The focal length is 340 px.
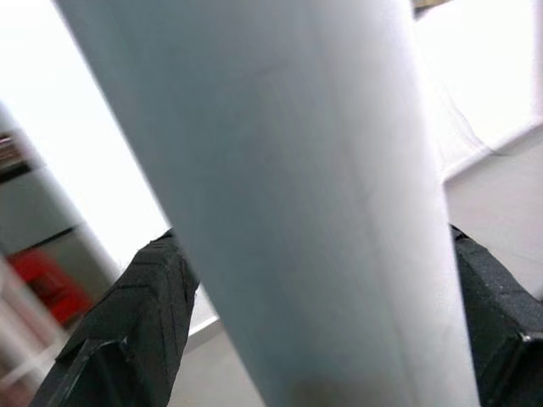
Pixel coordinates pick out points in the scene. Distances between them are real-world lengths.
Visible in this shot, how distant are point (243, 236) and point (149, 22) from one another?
0.034 metres

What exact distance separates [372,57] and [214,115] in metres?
0.024

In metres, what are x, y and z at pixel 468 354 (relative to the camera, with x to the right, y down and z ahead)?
(0.039, 0.031, 0.067)

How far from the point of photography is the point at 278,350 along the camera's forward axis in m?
0.062

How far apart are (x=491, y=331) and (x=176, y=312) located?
0.207ft

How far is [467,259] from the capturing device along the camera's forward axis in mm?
71

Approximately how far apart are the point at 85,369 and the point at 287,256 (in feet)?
0.125

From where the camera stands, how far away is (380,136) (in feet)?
0.156

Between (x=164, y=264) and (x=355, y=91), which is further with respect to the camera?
(x=164, y=264)

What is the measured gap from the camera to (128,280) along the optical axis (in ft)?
0.227

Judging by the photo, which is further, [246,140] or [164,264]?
[164,264]

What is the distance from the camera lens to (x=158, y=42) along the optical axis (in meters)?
0.046

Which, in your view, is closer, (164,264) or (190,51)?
(190,51)

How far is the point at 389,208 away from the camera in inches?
2.16

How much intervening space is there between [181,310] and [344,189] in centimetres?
5.1

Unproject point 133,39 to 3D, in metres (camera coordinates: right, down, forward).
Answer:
(-0.018, -0.021, 0.045)

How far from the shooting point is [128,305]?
0.209 feet

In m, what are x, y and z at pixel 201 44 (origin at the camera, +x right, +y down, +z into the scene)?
(-0.010, -0.022, 0.049)

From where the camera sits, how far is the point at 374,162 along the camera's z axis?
51 mm

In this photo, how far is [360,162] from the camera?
0.052 meters
